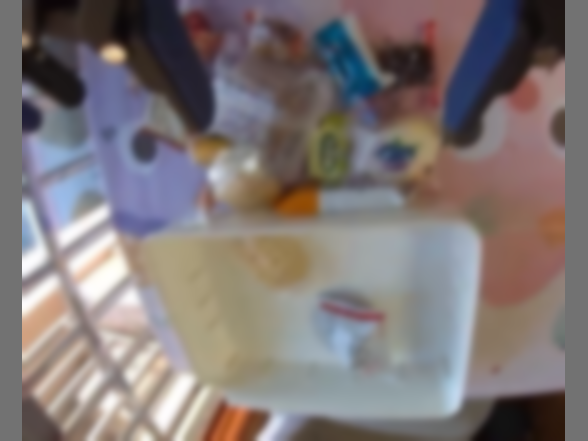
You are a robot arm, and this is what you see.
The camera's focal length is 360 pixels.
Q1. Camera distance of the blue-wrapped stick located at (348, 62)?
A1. 28.2 centimeters

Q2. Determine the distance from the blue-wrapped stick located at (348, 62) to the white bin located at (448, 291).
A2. 26.1 centimeters

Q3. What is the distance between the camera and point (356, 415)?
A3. 37.0 centimeters

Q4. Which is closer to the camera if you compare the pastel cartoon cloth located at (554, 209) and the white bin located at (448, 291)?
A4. The pastel cartoon cloth

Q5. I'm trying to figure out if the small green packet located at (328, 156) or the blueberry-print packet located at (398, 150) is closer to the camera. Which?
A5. The blueberry-print packet

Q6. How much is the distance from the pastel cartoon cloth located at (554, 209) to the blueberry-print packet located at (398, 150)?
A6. 18.7 centimeters

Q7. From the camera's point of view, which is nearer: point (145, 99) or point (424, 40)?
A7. Point (424, 40)

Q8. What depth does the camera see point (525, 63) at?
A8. 7.0 centimeters

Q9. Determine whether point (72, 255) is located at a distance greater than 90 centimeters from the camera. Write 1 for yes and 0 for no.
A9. 0

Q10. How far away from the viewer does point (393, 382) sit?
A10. 40.2 centimeters

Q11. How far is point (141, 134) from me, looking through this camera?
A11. 39.4 centimeters

